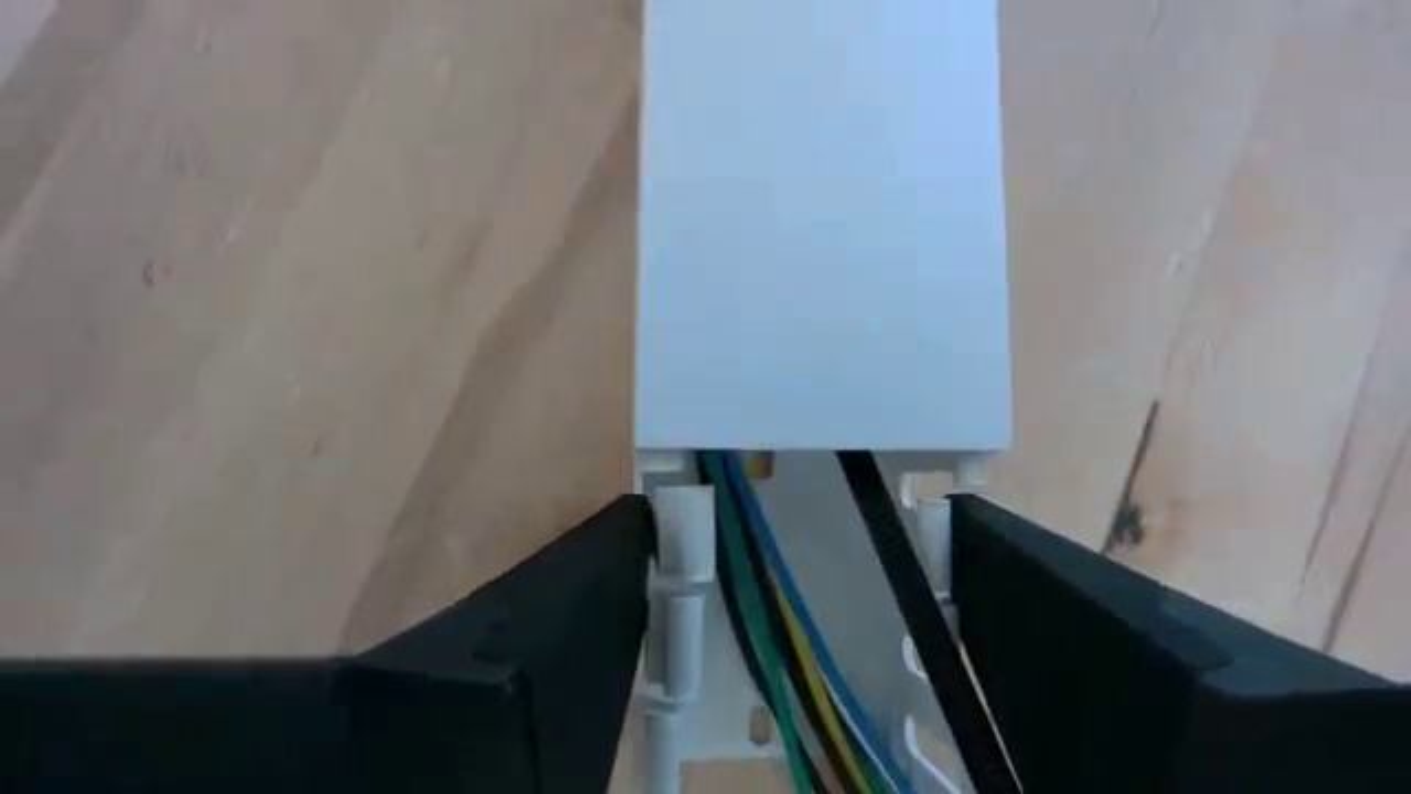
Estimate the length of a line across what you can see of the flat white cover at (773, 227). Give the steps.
Actual size ~ 5.0 cm
Endpoints: (640, 227), (1004, 227)
Apparent size = 1004 - 640 = 364 px
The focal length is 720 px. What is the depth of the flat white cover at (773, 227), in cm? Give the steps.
Distance from the camera = focal length * actual size / apparent size = 720 * 5.0 / 364 = 9.9 cm
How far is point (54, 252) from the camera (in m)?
0.130
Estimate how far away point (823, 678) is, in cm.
12.2
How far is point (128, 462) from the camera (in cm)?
12.7
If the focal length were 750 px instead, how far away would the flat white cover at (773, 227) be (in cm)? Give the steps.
Distance from the camera = focal length * actual size / apparent size = 750 * 5.0 / 364 = 10.3 cm
